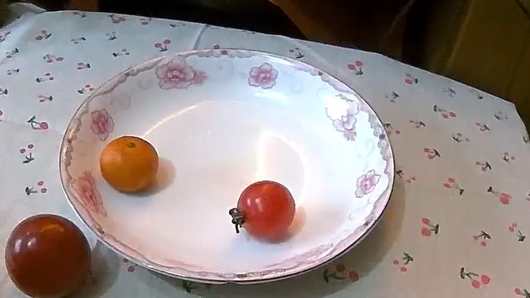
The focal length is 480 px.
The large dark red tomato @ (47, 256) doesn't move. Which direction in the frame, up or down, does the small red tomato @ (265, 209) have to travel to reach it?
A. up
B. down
B
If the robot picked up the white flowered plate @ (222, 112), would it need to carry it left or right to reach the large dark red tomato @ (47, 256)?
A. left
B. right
A
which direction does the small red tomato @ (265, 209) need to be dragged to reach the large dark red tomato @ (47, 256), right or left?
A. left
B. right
A
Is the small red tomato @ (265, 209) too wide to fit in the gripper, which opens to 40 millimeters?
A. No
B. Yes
A
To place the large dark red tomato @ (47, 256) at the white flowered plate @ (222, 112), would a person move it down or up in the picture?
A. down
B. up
B
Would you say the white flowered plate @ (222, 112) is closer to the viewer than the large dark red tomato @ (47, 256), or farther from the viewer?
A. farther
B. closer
A
